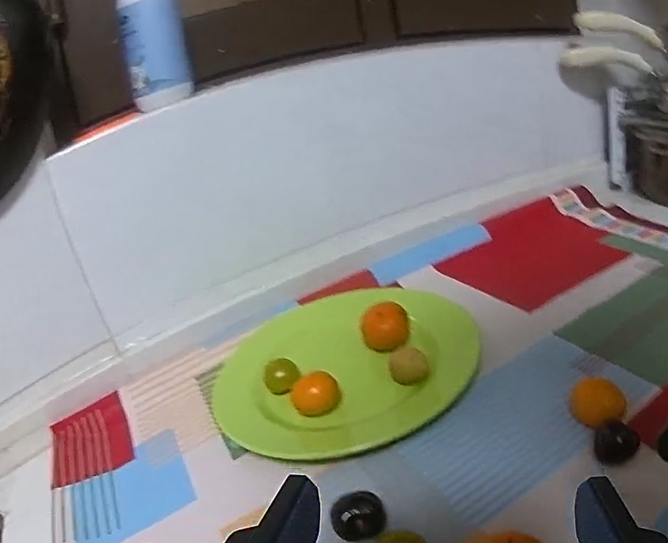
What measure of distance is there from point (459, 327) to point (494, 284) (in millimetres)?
108

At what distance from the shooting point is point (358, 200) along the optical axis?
1.709 ft

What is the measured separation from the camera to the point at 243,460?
0.324 meters

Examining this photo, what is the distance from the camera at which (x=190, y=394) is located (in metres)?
0.422

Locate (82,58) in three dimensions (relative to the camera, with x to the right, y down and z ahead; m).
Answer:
(-0.267, -0.224, 0.417)

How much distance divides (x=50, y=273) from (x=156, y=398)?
157mm

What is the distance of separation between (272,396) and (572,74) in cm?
58.1

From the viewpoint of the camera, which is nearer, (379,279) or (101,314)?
(101,314)

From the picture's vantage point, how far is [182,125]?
424mm

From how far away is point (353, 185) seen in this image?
51.4 centimetres

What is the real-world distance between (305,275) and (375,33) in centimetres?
30.3

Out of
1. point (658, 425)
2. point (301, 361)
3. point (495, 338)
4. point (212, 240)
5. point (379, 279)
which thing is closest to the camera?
point (658, 425)

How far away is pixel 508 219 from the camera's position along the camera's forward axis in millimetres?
573

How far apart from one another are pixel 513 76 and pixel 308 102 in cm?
27.5

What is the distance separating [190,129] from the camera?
0.428m

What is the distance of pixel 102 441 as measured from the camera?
384 millimetres

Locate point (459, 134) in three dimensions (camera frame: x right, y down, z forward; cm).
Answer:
(14.1, -16.7, 55.0)

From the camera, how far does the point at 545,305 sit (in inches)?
15.84

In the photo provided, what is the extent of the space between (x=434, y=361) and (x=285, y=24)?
399 millimetres

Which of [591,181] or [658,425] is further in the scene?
[591,181]

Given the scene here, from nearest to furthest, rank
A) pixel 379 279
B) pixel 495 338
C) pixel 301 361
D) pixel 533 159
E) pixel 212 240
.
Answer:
pixel 495 338 < pixel 301 361 < pixel 212 240 < pixel 379 279 < pixel 533 159

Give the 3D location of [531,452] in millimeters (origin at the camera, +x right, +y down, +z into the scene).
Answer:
(116, 107, 257)

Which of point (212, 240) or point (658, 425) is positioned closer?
point (658, 425)
